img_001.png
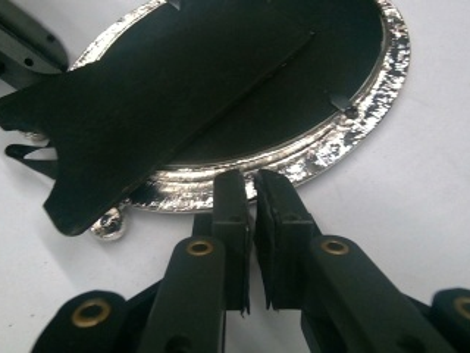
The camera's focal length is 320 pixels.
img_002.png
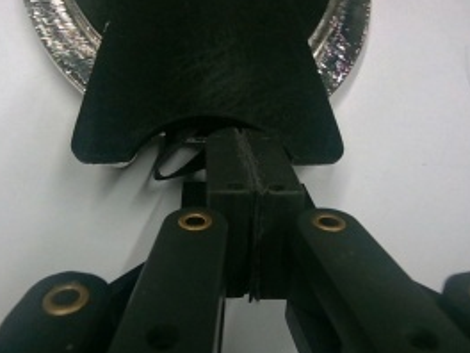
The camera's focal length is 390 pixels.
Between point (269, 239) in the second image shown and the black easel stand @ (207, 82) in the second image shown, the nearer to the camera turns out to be point (269, 239) in the second image shown.
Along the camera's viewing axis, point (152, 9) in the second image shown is one hundred twelve millimetres out.
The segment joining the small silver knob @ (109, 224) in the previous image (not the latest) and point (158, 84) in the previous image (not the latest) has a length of sixty millimetres.
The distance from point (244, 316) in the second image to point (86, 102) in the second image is sixty-seven millimetres.
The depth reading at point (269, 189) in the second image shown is seventy-six millimetres.
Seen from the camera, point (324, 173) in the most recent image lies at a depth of one hundred seventeen millimetres.
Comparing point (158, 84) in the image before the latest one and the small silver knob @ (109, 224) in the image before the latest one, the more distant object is point (158, 84) in the image before the latest one.
